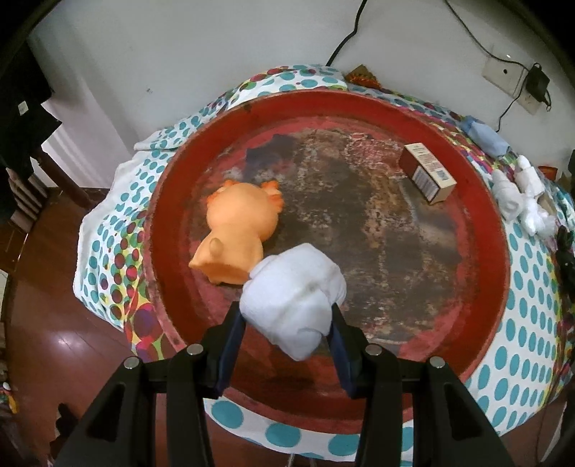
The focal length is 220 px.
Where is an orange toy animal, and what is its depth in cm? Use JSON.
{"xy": [239, 237], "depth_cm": 13.8}
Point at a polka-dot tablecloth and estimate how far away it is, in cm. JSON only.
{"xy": [108, 230], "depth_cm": 32.0}
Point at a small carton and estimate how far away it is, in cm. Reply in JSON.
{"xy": [428, 176], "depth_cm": 17.1}
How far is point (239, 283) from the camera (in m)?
0.147
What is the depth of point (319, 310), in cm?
9.7
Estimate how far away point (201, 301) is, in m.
0.157
